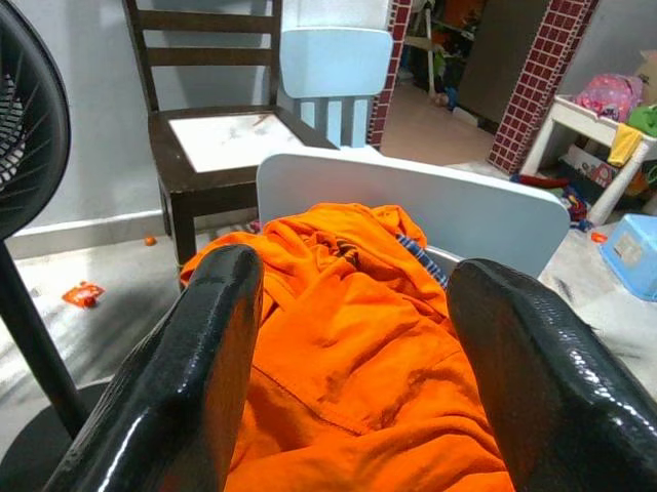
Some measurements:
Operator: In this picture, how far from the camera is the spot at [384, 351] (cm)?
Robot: about 30.4 centimetres
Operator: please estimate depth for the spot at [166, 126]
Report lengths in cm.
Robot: about 95.0 centimetres
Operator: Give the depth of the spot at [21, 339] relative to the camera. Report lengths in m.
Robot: about 0.582 metres
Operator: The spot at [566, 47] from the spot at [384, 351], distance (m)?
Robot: about 1.864 metres
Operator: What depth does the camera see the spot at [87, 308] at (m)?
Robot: about 1.050 metres
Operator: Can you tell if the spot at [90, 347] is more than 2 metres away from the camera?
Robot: no
